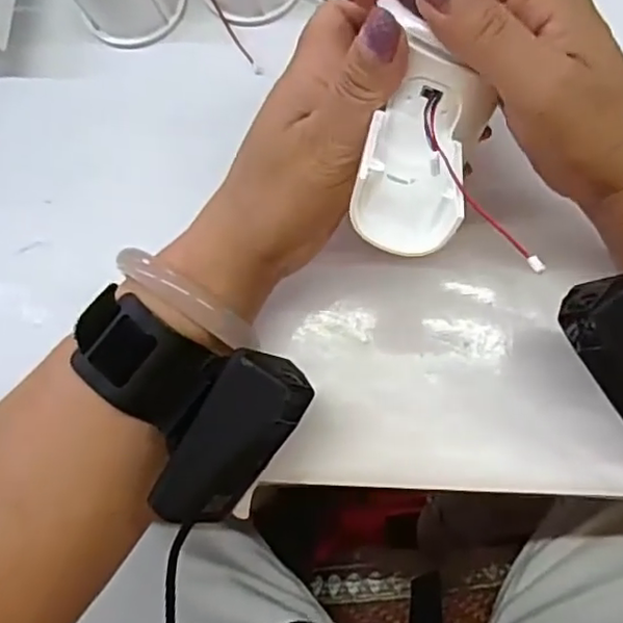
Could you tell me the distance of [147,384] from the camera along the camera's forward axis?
25.4 cm

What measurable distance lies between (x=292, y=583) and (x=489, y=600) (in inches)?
6.00

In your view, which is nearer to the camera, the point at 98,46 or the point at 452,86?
the point at 452,86

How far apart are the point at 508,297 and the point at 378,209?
4.49 inches

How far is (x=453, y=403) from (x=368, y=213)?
0.122m

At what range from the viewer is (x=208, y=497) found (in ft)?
0.849

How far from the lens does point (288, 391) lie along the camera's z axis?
0.795 feet

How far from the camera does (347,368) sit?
303mm

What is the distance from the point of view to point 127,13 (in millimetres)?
333

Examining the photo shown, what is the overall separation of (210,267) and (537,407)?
16.1 cm

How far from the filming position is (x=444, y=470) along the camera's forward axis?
0.295 meters

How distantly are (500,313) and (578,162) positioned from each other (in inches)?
4.17

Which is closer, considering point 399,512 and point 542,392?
point 542,392

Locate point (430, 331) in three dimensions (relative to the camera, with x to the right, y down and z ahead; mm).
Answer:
(57, 9, 304)

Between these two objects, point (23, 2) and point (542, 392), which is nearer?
point (542, 392)

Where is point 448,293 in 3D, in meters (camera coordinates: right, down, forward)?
(0.068, -0.009, 0.308)

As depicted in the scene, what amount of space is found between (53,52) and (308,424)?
9.87 inches

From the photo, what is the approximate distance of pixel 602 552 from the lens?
421mm

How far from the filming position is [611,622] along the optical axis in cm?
40.6

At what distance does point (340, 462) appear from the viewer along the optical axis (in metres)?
0.297

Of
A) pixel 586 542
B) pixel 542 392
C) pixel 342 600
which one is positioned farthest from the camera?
pixel 342 600

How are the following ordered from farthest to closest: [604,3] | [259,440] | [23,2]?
[23,2], [604,3], [259,440]

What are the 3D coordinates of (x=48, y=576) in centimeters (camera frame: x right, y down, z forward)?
(-9.9, 9.9, 26.8)
